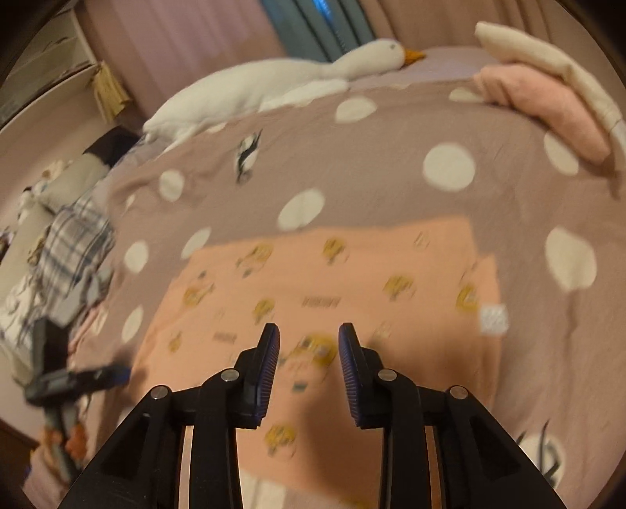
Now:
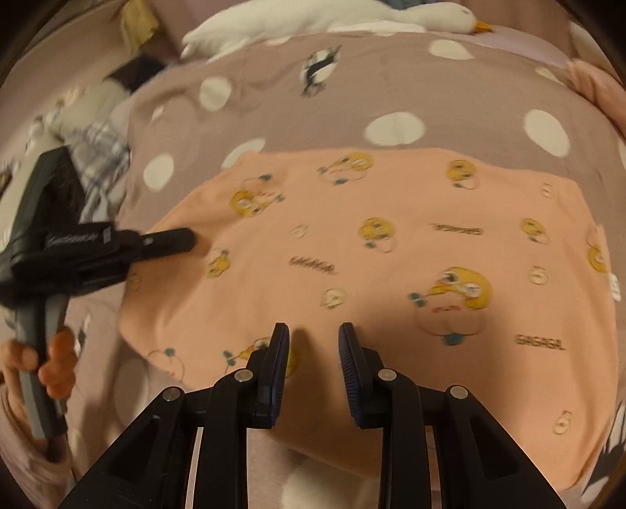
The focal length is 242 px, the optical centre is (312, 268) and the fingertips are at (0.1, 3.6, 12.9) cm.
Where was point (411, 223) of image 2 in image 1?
[290, 302]
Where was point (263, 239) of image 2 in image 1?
[201, 322]
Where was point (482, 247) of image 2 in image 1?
[340, 315]
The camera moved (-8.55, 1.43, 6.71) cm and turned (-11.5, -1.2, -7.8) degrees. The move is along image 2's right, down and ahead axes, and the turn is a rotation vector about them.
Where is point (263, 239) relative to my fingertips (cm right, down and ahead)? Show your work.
In image 1: (201, 322)
Lens distortion: too large to triangulate
Depth by eye ≈ 18.5 cm
Right of the camera ≈ -3.9 cm
Down from the camera ≈ -2.3 cm
Offset = (right, down, depth) − fingertips = (-3.9, -2.3, 18.5) − (0.1, 3.6, 12.9) = (-4.0, -5.9, 5.6) cm
If I closed now, would that point be between the fingertips? no
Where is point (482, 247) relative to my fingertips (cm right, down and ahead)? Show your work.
In image 1: (340, 315)
Lens distortion: too large to triangulate
Depth by eye ≈ 12.7 cm
Right of the camera ≈ 10.8 cm
Down from the camera ≈ -1.4 cm
Offset = (right, down, depth) − fingertips = (10.8, -1.4, 12.7) − (0.1, 3.6, 12.9) = (10.7, -5.0, -0.2) cm
If I closed now, would that point be between the fingertips? no
